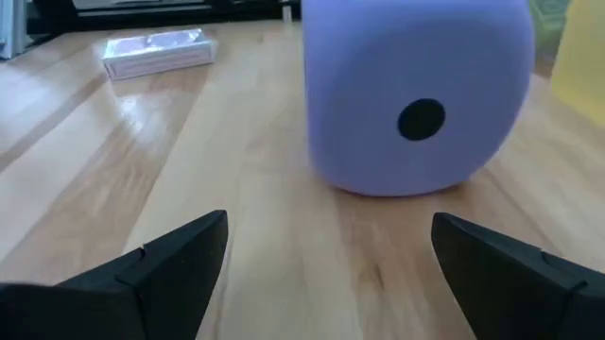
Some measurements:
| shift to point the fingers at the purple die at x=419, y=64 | 1.0 inches to the right; 2.1 inches up |
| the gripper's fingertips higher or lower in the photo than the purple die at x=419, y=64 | lower |
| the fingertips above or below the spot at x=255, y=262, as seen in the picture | above |
